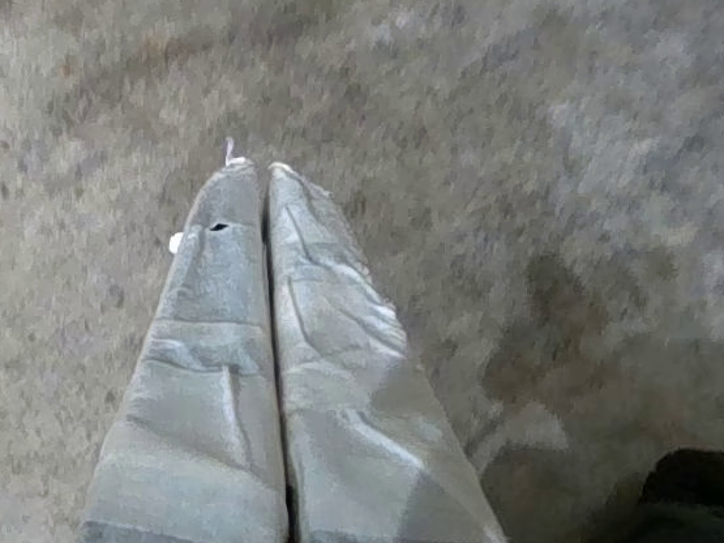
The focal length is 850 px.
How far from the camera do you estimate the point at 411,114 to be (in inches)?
24.19

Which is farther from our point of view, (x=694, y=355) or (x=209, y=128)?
(x=694, y=355)

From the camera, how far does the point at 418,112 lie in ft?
2.019

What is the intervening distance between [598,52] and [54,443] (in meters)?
0.474

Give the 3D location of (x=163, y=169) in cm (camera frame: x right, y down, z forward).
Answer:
(-14.0, -7.2, 57.8)

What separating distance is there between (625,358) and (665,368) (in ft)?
0.096

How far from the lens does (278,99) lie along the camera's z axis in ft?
1.953

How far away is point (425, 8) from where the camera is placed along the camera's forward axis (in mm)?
617

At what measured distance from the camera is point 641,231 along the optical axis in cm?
64.8

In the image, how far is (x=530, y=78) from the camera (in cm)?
63.2

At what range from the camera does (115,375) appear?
56.9 cm

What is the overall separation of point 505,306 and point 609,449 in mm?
124

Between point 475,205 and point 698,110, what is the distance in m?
0.174

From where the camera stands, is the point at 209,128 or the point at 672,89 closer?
the point at 209,128

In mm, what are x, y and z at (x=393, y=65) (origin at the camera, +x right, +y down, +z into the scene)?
(19, -146, 612)

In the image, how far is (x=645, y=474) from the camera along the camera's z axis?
2.131ft

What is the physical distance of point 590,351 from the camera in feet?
2.102

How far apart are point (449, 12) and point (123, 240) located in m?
0.284

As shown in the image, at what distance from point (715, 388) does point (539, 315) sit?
0.438 ft

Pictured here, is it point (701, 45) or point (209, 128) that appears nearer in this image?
point (209, 128)

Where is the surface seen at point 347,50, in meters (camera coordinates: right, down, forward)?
(-0.013, -0.157, 0.605)
